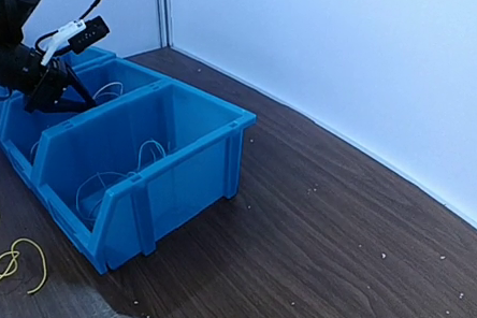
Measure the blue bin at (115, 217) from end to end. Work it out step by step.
Physical size ≈ 26.2 cm
Edge pixels: (51, 212), (254, 122)
Size in pixels = √((254 − 51)² + (212 − 122)²) = 222 px
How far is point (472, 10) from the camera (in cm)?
33.3
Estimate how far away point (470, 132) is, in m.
0.40
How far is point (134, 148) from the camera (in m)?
0.51
